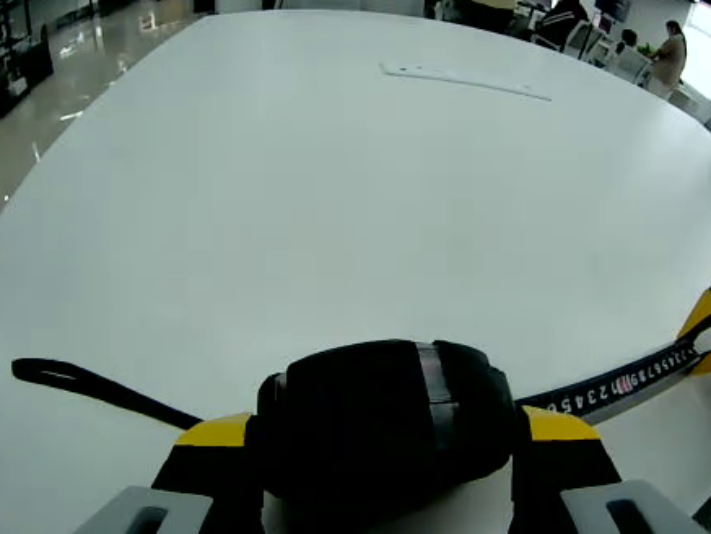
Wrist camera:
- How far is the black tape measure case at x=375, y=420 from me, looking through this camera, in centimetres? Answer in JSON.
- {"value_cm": 7.8}
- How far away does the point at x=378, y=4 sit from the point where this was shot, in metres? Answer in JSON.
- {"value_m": 0.861}
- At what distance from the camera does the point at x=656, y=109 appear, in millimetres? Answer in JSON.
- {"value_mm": 529}
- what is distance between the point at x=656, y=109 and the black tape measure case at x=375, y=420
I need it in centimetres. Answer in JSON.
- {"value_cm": 94.0}
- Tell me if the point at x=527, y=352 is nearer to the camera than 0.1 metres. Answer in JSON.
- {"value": false}
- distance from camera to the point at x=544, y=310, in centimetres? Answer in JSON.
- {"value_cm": 19.0}
